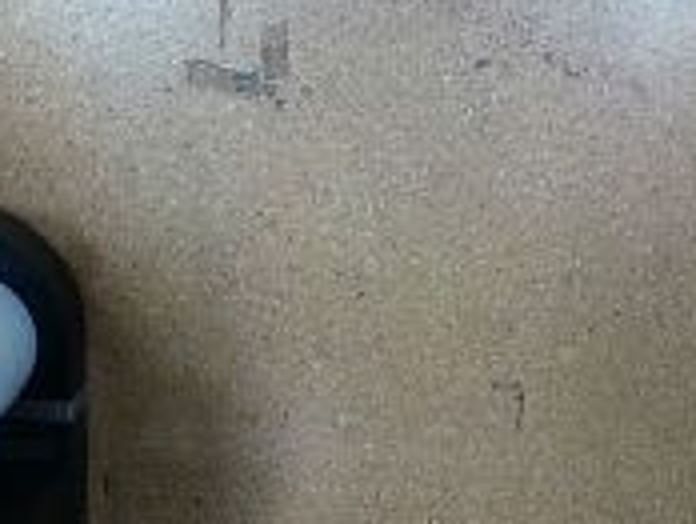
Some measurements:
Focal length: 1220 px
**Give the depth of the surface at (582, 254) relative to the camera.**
Roughly 54.0 centimetres.

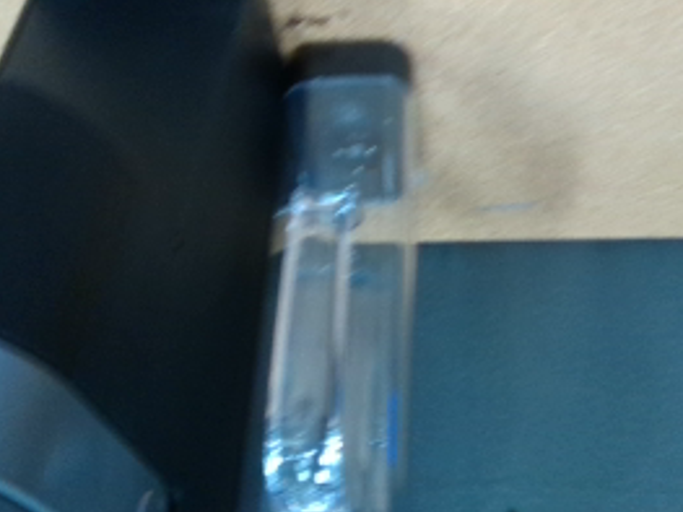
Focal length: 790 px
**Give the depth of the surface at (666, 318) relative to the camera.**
Roughly 58.4 centimetres.

